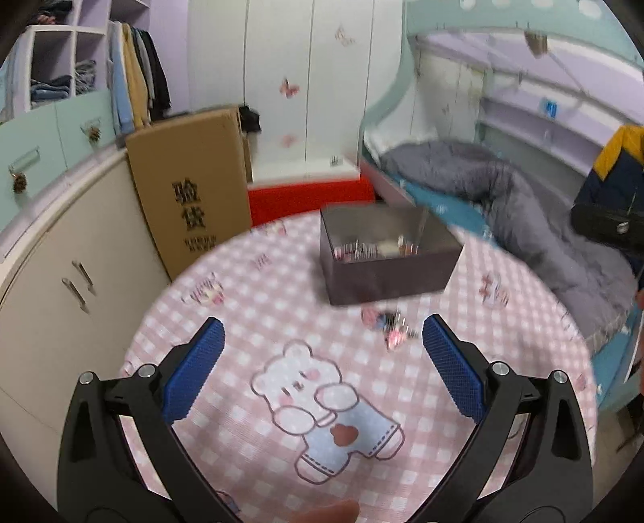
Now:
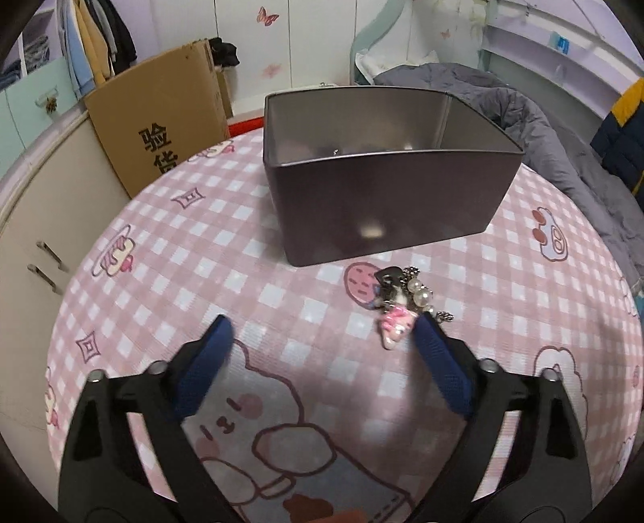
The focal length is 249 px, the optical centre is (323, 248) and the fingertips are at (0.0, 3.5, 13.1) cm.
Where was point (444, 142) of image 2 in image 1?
[423, 237]
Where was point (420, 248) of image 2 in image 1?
[403, 298]
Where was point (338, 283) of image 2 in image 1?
[358, 316]
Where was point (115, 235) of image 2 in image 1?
[199, 277]
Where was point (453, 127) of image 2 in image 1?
[427, 230]
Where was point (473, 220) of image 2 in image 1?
[434, 285]
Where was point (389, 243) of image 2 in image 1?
[385, 296]
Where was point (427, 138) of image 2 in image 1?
[413, 233]
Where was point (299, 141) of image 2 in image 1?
[335, 236]
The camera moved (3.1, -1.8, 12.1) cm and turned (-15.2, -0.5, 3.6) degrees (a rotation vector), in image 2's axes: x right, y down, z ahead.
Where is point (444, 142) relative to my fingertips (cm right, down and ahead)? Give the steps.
Same point in image 1: (423, 237)
Lens distortion: too large to triangulate
Depth by eye: about 17.9 cm
Right of the camera: about 10.2 cm
Down from the camera: about -9.0 cm
Offset = (right, down, depth) - fingertips = (10.2, -9.0, 17.9) - (0.0, 3.5, 13.1) = (10.2, -12.5, 4.8) cm
Between the fingers? no
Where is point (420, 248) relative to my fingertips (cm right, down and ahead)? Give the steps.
Same point in image 1: (403, 298)
Lens distortion: too large to triangulate
Depth by eye: about 14.5 cm
Right of the camera: about 6.0 cm
Down from the camera: about 0.0 cm
Offset = (right, down, depth) - fingertips = (6.0, 0.0, 14.5) - (0.0, 3.5, 13.1) = (6.0, -3.5, 1.4) cm
Between the fingers? no
